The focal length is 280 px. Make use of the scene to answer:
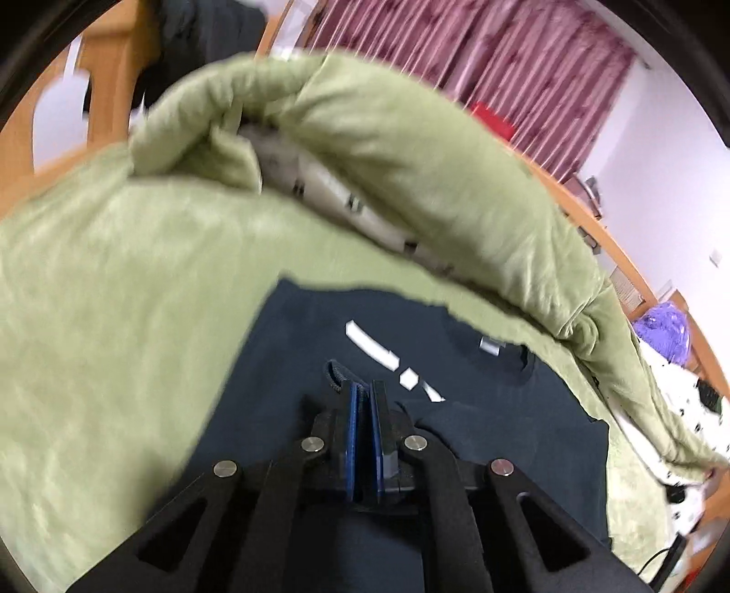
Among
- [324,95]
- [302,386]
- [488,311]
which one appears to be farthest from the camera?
[488,311]

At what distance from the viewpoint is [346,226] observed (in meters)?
0.424

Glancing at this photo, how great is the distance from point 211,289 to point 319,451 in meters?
0.235

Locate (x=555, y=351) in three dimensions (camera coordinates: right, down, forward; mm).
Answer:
(364, 64, 432)

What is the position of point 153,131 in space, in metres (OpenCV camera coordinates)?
(-0.306, -0.276, 0.258)

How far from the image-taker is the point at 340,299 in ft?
0.986

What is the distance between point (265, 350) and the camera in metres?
0.213

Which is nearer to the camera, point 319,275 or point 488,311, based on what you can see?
point 319,275

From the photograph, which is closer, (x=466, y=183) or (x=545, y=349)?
(x=466, y=183)

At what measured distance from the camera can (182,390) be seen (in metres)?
0.179

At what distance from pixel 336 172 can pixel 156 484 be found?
41.1cm

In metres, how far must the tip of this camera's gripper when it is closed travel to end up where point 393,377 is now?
0.118

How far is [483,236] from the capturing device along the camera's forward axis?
351mm

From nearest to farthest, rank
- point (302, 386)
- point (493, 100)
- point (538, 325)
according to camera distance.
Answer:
point (302, 386)
point (538, 325)
point (493, 100)

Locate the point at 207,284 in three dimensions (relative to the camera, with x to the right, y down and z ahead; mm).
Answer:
(-155, -34, 253)

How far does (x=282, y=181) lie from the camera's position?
44.6 cm

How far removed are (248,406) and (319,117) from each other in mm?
358

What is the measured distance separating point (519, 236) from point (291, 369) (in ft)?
1.182

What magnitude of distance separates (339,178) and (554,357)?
470 millimetres

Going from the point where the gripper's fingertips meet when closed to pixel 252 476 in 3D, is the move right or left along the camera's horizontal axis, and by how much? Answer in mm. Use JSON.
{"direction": "left", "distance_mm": 30}

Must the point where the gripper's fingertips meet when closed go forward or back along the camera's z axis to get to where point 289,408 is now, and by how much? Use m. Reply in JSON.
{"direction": "forward", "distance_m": 0.057}

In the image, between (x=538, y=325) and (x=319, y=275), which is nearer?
(x=319, y=275)

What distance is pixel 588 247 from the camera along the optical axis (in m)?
0.432

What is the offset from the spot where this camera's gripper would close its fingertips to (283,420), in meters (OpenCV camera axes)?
(-0.053, 0.036, 0.048)

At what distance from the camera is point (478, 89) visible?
1335mm

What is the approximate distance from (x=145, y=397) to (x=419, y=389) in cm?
23.2

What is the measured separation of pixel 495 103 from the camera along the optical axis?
1.378m
